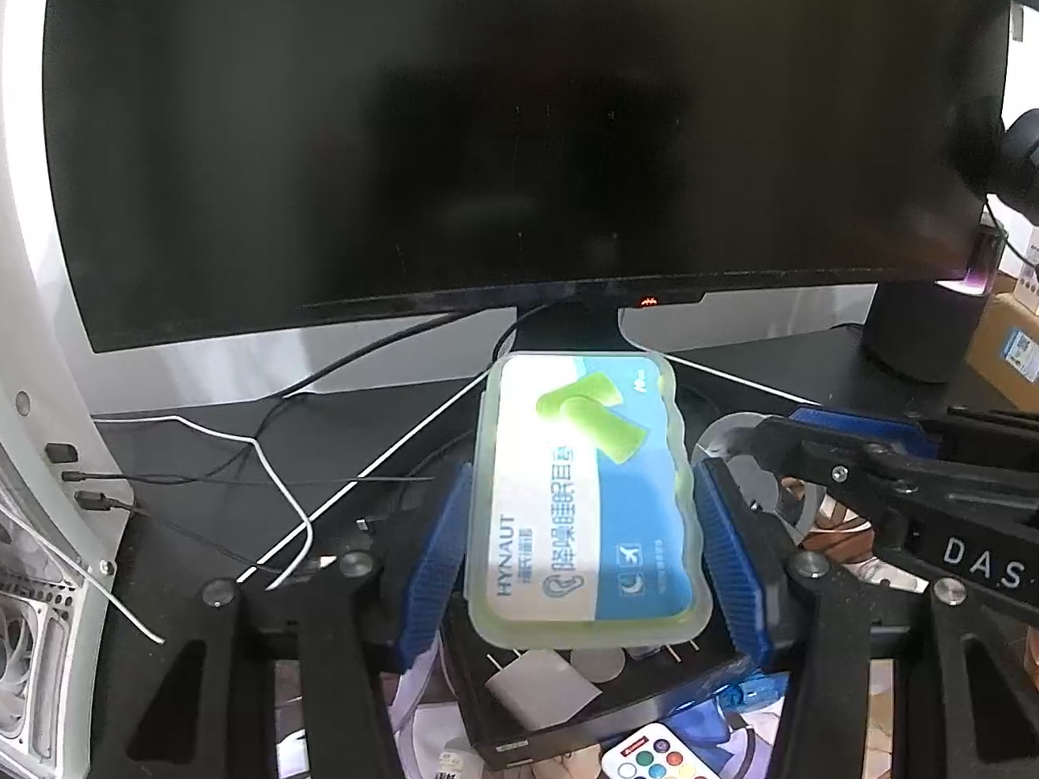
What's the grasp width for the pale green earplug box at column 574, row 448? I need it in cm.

5.1 centimeters.

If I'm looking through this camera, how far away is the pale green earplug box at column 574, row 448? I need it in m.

0.116 meters.

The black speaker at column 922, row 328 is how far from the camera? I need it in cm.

44.8 centimeters.

